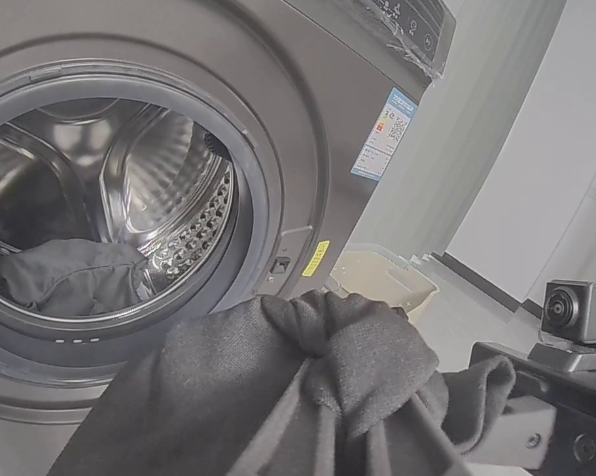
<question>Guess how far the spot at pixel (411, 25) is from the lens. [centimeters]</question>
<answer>29.1</answer>
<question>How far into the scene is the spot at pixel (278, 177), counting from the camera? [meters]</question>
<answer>0.339</answer>
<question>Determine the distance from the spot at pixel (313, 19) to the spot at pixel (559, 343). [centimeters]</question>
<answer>27.8</answer>
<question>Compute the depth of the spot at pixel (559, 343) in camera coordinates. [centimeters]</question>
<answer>13.9</answer>
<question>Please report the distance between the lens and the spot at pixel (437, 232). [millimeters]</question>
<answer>2209</answer>
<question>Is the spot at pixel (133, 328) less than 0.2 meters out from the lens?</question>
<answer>No</answer>
